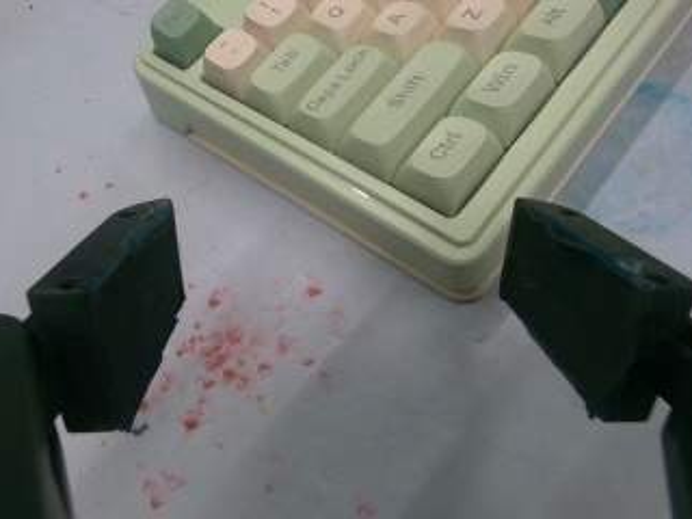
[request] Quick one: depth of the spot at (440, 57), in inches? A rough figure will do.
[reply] 5
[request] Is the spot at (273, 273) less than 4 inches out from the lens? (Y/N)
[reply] N
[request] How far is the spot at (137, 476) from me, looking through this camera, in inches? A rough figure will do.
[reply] 5
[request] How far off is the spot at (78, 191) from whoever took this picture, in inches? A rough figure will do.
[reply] 7
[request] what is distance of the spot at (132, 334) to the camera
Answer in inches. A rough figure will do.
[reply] 3
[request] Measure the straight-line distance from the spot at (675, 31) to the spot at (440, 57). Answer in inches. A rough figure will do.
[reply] 3
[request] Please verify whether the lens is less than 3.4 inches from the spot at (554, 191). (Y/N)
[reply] N
